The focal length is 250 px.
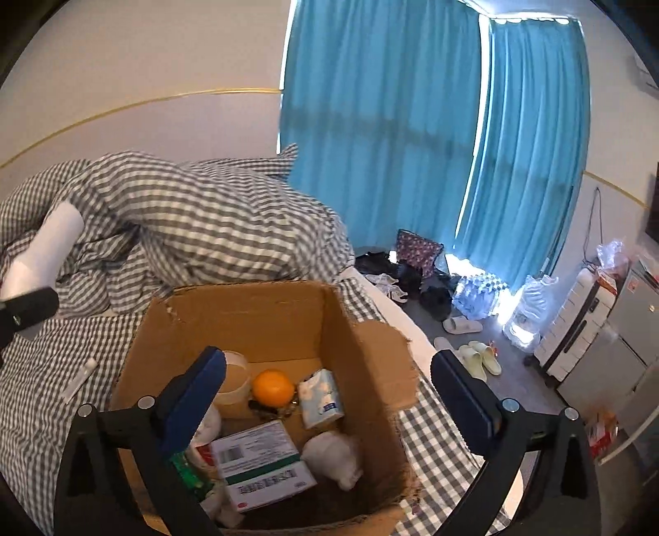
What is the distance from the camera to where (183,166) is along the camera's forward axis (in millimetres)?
354

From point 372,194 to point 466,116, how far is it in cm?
104.9

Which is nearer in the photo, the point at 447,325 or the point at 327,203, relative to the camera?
the point at 447,325

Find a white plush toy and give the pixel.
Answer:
[334, 458]

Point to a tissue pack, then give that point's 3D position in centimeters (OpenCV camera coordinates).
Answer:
(321,398), at (-1.0, 15.4, 29.8)

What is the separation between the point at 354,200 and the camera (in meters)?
1.614

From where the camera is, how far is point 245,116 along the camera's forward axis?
3.436ft

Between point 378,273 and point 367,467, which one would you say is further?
point 378,273

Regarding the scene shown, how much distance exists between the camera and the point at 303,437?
0.284 m

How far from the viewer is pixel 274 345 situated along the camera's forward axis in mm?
374

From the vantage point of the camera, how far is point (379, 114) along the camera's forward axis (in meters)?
1.328

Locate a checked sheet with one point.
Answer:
[45,371]

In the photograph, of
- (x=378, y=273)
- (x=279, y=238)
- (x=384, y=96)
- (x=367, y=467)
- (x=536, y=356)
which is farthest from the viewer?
(x=378, y=273)

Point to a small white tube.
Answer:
(78, 379)

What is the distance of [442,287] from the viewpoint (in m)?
1.604

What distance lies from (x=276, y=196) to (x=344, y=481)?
43.0 centimetres

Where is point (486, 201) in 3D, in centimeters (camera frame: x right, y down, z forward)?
(128.9, -62.3, 174.7)

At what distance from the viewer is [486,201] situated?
1747 mm

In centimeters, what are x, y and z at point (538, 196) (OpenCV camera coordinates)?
(147.5, -56.6, 129.0)

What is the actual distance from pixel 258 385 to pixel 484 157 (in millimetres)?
2182

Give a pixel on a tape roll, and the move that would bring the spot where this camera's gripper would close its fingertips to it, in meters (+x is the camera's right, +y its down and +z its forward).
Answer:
[235,379], offset (-0.146, 0.121, 0.219)

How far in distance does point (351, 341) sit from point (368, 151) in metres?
1.475
